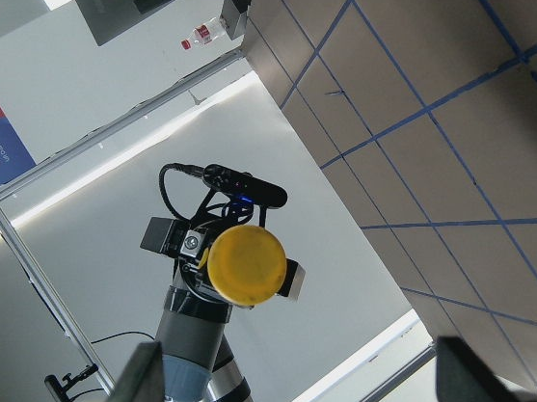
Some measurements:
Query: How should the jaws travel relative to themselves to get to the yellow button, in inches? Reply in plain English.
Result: The displacement from the fingertips to the yellow button in the end-effector frame is 0.9 inches left, 0.7 inches up and 2.9 inches forward.
